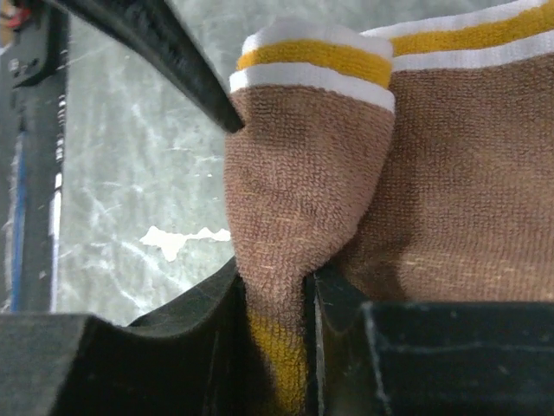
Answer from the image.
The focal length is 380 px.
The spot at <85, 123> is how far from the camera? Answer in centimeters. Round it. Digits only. 28
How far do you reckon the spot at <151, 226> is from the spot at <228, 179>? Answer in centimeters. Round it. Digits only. 13
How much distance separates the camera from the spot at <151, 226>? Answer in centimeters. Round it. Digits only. 23
